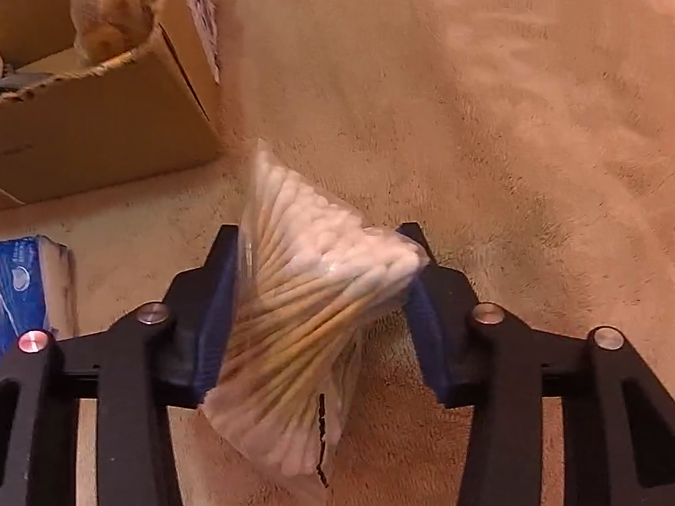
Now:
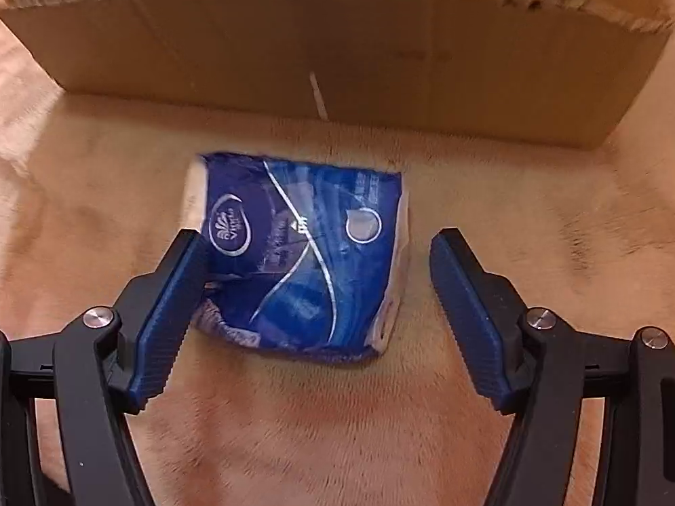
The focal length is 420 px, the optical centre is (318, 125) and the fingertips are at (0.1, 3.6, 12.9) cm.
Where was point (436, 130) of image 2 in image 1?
[94, 187]
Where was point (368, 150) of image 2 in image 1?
[49, 219]
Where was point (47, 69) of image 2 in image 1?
out of view
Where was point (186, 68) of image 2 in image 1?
out of view
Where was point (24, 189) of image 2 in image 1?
out of view
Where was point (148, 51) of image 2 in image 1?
out of view
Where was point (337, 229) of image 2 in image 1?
[9, 285]
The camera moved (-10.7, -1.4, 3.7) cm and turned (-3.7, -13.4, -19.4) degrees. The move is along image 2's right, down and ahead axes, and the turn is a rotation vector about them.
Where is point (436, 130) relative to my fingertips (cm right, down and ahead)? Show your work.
Match in image 1: (94, 187)
Lens distortion: too large to triangulate
Depth ≈ 14.8 cm
Right of the camera = (x − centre x) × depth ÷ focal length = (436 − 318) × 14.8 ÷ 420 = 4.2 cm
Down from the camera = (y − centre y) × depth ÷ focal length = (130 − 125) × 14.8 ÷ 420 = 0.2 cm
From the fingertips = (right, down, depth) − fingertips = (4.2, 0.2, 14.8) − (0.1, 3.6, 12.9) = (4.1, -3.4, 1.9) cm
If I closed now, would that point be between the fingertips? no
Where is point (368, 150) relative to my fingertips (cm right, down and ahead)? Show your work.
Match in image 1: (49, 219)
Lens distortion: too large to triangulate
Depth ≈ 15.1 cm
Right of the camera = (x − centre x) × depth ÷ focal length = (368 − 318) × 15.1 ÷ 420 = 1.8 cm
Down from the camera = (y − centre y) × depth ÷ focal length = (150 − 125) × 15.1 ÷ 420 = 0.9 cm
From the fingertips = (right, down, depth) − fingertips = (1.8, 0.9, 15.1) − (0.1, 3.6, 12.9) = (1.7, -2.7, 2.2) cm
If I closed now, would that point be between the fingertips? no
